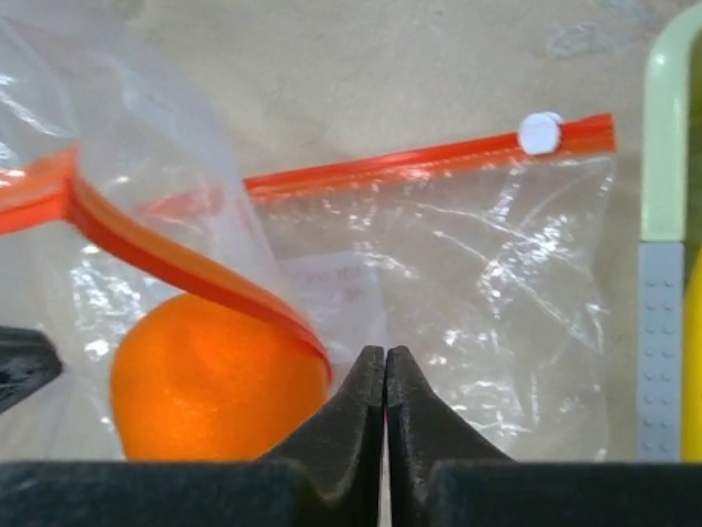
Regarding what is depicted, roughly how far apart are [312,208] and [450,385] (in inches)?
4.17

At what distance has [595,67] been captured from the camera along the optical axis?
24.3 centimetres

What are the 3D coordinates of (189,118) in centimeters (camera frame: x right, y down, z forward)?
(-8.4, -7.5, 32.0)

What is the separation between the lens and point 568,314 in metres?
0.24

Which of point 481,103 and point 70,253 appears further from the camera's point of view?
point 70,253

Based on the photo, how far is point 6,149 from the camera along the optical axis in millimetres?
364

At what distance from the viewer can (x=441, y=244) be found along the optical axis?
0.865 ft

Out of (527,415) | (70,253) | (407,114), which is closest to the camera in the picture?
(527,415)

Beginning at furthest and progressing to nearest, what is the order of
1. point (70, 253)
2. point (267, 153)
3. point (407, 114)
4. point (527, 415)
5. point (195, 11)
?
point (70, 253) > point (195, 11) > point (267, 153) > point (407, 114) > point (527, 415)

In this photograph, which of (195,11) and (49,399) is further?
(49,399)

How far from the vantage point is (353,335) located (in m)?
0.28

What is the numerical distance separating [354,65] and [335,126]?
30mm

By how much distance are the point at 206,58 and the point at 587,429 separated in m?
0.26

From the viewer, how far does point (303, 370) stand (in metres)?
0.19

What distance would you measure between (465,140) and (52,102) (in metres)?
0.24

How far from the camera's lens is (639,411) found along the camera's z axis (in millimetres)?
153

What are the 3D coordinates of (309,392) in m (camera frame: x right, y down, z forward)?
(-0.013, 0.042, 0.193)

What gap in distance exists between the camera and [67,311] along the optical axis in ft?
1.14

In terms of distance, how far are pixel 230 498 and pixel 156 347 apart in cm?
16.0

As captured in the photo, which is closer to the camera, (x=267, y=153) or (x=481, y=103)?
(x=481, y=103)

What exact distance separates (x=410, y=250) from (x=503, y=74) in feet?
0.28

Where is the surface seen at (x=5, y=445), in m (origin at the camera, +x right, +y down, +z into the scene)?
(-0.204, 0.108, 0.356)

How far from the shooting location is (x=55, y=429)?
0.35 m
